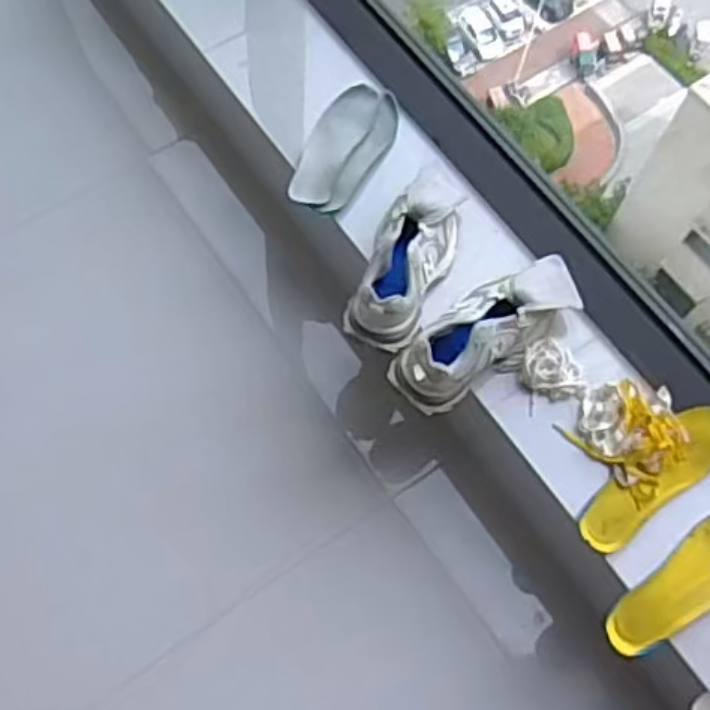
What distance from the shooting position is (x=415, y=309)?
4.048 feet

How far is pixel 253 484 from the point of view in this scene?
1.720 meters

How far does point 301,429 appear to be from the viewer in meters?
1.757

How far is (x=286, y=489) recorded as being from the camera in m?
1.721

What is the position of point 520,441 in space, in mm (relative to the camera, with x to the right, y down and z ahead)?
(231, 121, 1192)

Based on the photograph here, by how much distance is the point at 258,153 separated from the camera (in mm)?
1398

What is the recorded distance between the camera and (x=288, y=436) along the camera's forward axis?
174.9 centimetres

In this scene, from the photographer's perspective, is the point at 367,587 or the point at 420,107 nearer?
the point at 420,107

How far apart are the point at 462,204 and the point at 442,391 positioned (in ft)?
1.036

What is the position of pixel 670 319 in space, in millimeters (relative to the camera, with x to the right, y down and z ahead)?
(460, -51, 1252)

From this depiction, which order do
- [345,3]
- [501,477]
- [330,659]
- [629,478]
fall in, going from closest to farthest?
[629,478] < [501,477] < [345,3] < [330,659]

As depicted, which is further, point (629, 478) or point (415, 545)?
point (415, 545)

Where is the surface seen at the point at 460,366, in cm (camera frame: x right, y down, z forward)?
(14.3, 1.5, 115.2)

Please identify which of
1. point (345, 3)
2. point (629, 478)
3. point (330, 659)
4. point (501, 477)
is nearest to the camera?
point (629, 478)

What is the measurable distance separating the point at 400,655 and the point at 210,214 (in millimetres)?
1222

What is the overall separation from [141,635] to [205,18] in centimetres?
121.8

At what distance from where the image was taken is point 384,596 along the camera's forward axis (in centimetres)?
169.3

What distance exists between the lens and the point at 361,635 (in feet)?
5.479

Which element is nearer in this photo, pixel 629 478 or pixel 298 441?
pixel 629 478

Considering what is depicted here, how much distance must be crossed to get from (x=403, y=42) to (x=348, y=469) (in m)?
0.832

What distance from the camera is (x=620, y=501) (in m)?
1.158

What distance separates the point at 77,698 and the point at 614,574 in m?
0.976

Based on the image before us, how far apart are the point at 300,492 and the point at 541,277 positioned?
2.439 feet
